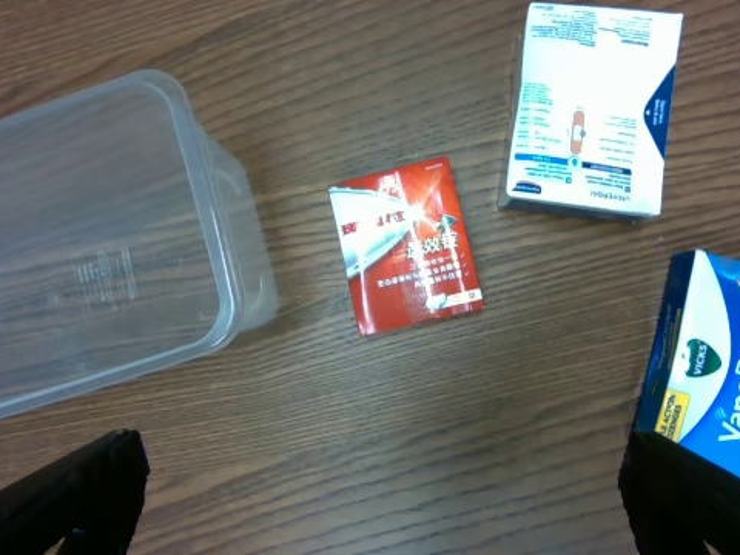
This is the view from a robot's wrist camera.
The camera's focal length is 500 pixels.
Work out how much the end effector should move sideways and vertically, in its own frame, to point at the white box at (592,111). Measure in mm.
Go 113 millimetres right and 41 millimetres up.
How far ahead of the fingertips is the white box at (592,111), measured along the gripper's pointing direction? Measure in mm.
203 millimetres ahead.
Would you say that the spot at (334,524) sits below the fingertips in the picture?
Yes.
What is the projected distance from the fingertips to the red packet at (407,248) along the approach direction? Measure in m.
0.185 metres ahead.
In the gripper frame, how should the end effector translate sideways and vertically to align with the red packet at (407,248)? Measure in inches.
Go 0.6 inches right and 1.2 inches down.
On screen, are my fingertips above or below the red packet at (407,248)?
In the camera image, the fingertips are below the red packet at (407,248).
